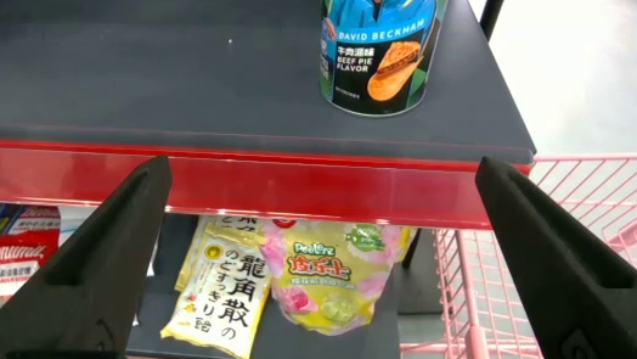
Operator: From the camera's point of view, which is nearer: the surface at column 635, row 46 or the pink cart at column 477, row 343?
Options: the surface at column 635, row 46 | the pink cart at column 477, row 343
Robot: the pink cart at column 477, row 343
Operator: Can you tell me whether the surface at column 556, row 60 or the surface at column 358, row 10 is closer to the camera?
Options: the surface at column 556, row 60 | the surface at column 358, row 10
Robot: the surface at column 358, row 10
Operator: Which has the lower depth value, the surface at column 127, row 167 or the surface at column 88, row 0?
Options: the surface at column 127, row 167 | the surface at column 88, row 0
Robot: the surface at column 127, row 167
Operator: Tell me how far into the scene the surface at column 193, row 105 sits, measured from the camera.
Options: 52.6cm | 24.1cm
Robot: 24.1cm
Operator: What's the z-distance of the surface at column 385, row 16 from the camera?
Options: 42.1cm | 19.4cm
Robot: 19.4cm
